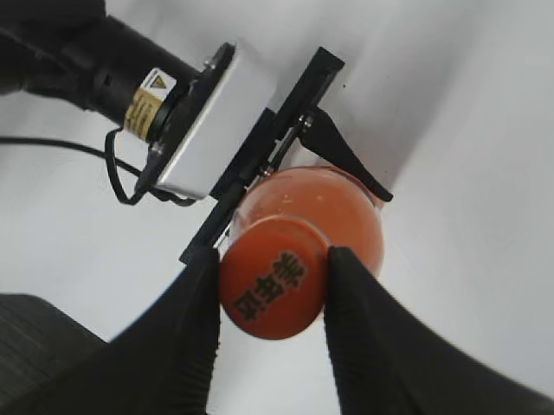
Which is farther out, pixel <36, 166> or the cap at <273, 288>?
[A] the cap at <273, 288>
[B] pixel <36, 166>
B
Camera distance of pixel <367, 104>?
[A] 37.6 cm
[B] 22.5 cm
A
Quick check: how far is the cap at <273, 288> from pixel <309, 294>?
1.0 cm
